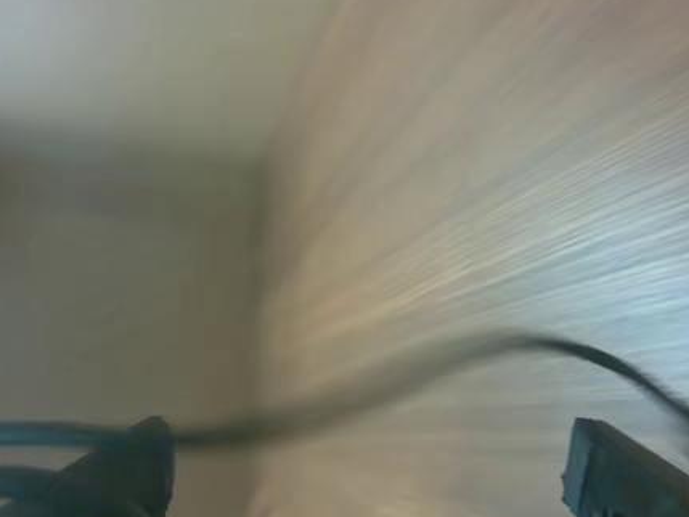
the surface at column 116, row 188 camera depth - 0.905 m
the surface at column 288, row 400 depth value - 0.661 m
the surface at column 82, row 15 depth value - 0.640 m
